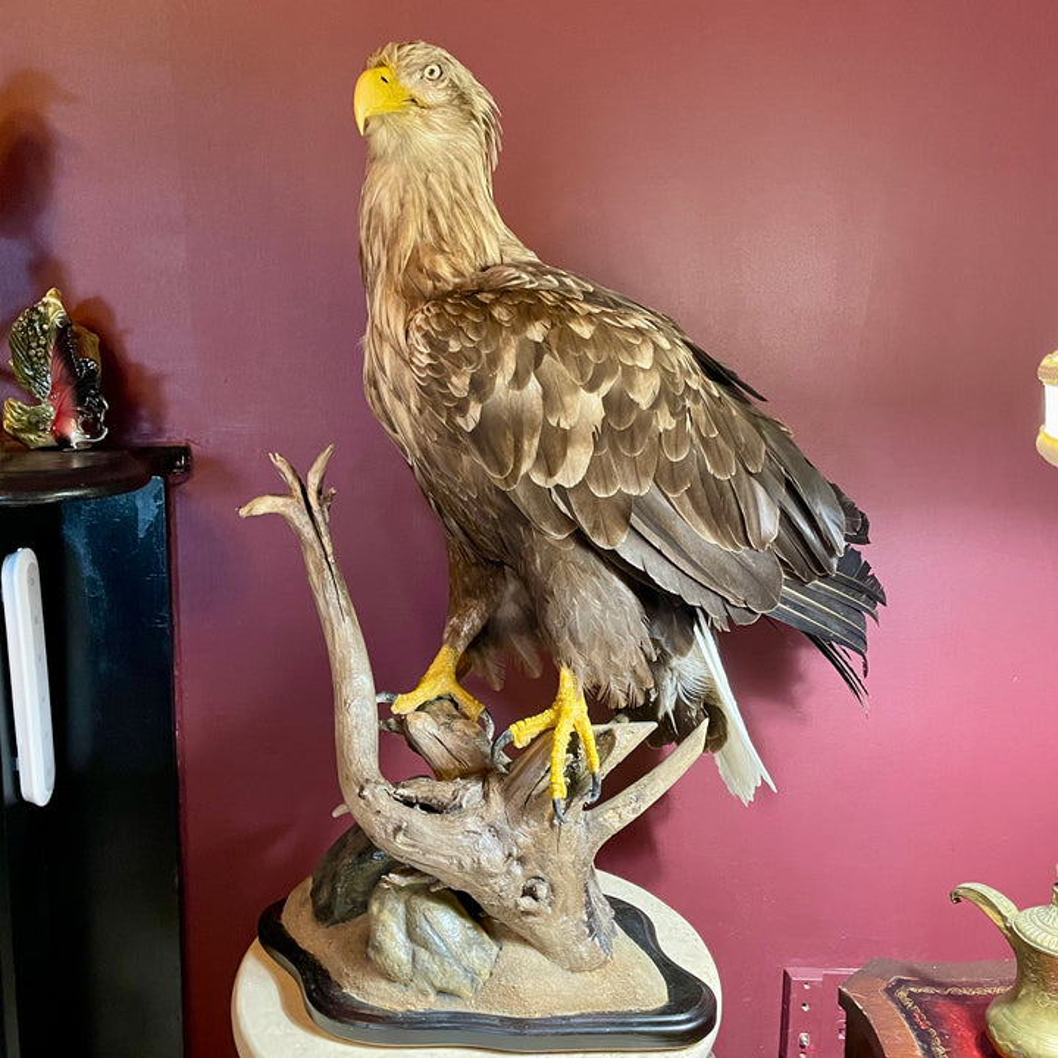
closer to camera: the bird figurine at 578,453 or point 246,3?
Of the bird figurine at 578,453 and point 246,3, the camera is closer to the bird figurine at 578,453.

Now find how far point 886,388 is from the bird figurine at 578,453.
As the crow flies, the bird figurine at 578,453 to point 886,388 is 0.54 metres.

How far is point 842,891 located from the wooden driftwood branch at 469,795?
Straight-line distance, point 842,891 to the wooden driftwood branch at 469,795: 0.64 metres.

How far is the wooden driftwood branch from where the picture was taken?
The distance from the camera to the wooden driftwood branch is 1.54 metres.

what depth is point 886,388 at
The distance between the lens and point 886,388 is 1.83 metres.

